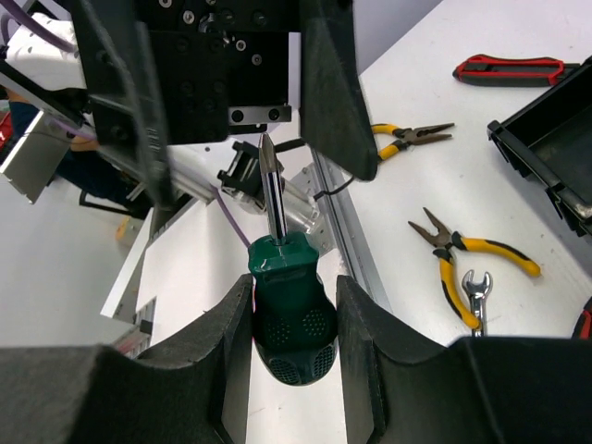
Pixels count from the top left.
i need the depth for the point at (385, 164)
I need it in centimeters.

53.8cm.

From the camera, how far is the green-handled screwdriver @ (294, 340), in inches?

4.8in.

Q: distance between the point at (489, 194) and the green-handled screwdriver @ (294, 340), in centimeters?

35.9cm.

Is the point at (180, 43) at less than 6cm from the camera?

No.

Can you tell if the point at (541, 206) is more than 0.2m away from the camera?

Yes.

